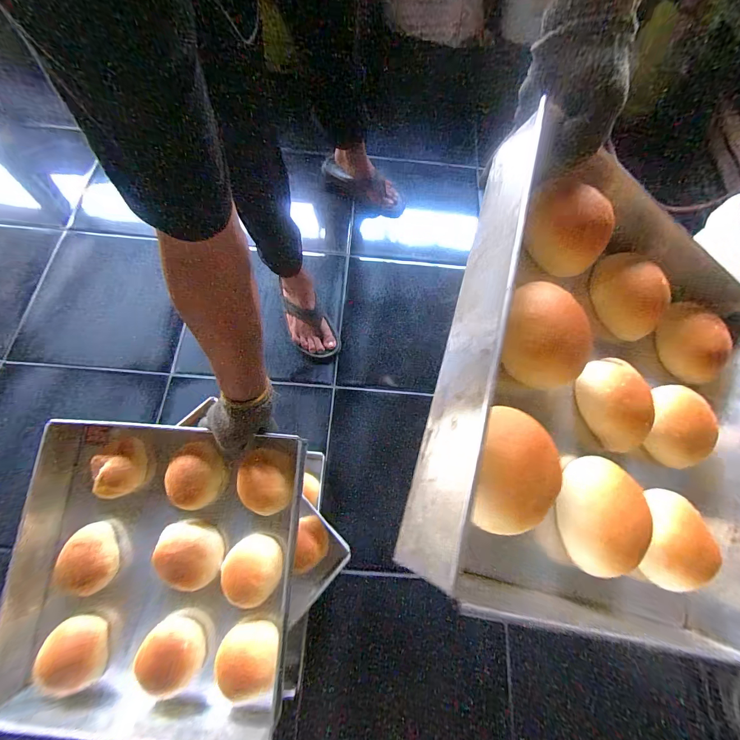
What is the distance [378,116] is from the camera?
3.131 ft

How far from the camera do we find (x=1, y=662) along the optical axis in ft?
1.599

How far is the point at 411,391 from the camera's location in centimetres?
90.6

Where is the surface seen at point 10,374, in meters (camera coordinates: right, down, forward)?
(-0.830, 0.011, 0.792)

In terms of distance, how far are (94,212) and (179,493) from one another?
3.385ft

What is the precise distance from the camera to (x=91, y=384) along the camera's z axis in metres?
0.865

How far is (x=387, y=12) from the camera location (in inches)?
34.21

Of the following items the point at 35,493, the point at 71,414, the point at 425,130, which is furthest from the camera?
the point at 425,130

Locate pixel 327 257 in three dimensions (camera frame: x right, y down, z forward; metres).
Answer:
(-0.121, -0.320, 0.977)

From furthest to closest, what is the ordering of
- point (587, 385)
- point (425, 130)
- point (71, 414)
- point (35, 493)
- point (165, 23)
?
point (425, 130) > point (71, 414) > point (35, 493) > point (165, 23) > point (587, 385)

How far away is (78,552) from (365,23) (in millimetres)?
1254

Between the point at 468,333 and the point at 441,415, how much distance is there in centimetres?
6.7

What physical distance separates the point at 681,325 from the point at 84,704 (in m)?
1.005

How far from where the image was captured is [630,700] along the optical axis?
0.455 m

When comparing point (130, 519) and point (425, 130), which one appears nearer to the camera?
point (130, 519)

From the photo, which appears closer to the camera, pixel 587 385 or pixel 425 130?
pixel 587 385

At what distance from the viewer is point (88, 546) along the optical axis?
52.3 cm

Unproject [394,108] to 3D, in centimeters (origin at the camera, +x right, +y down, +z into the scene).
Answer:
(6.7, -71.8, 94.1)

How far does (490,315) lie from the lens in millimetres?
249

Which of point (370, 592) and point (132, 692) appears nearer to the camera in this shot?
point (132, 692)

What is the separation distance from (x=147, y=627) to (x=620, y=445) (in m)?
0.734

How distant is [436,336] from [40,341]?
977 mm

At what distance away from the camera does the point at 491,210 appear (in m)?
0.315
